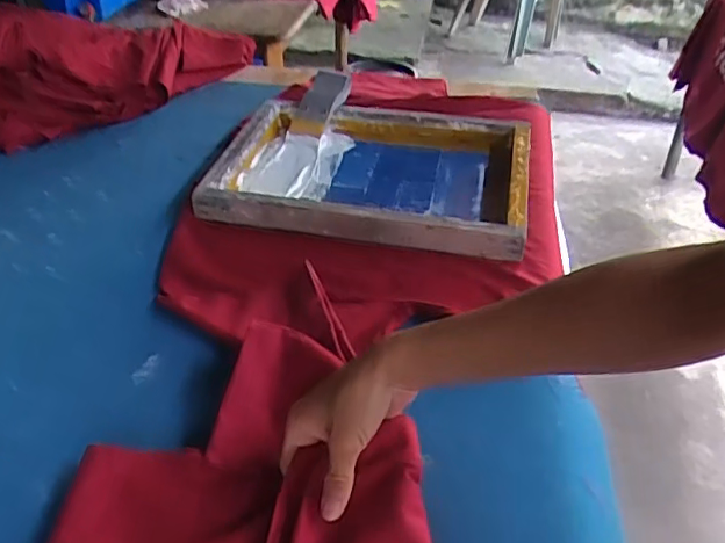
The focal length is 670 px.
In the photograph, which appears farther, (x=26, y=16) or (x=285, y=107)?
(x=26, y=16)

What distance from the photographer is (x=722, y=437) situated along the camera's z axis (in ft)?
5.236

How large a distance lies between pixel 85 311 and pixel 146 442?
17.7 cm

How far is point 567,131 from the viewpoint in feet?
8.965

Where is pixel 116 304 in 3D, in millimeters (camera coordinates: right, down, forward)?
(-254, 34, 688)

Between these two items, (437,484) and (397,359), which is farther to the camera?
(437,484)

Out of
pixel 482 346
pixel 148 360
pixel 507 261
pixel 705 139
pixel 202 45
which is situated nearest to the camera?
pixel 482 346

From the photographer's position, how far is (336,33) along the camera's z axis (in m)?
2.490

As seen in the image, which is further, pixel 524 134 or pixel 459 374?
pixel 524 134

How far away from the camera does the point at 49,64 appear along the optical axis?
0.962m

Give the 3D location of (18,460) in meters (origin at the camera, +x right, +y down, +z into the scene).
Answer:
(-0.290, 0.159, 0.561)

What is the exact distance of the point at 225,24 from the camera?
210.9 cm

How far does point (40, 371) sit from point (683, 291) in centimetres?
55.9

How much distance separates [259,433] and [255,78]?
2.522ft

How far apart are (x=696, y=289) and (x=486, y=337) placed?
0.136 meters

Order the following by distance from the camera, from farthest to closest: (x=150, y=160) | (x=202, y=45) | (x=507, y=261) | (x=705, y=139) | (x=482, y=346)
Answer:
(x=705, y=139) → (x=202, y=45) → (x=150, y=160) → (x=507, y=261) → (x=482, y=346)

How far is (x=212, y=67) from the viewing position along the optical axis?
1145mm

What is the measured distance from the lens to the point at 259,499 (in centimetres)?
50.7

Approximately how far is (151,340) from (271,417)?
171 mm

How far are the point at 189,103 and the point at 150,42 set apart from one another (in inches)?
4.68

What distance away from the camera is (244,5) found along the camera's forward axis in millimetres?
1968

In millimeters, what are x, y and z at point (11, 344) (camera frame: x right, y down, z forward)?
(-350, 72, 663)

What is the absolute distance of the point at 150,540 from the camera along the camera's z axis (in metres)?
0.476
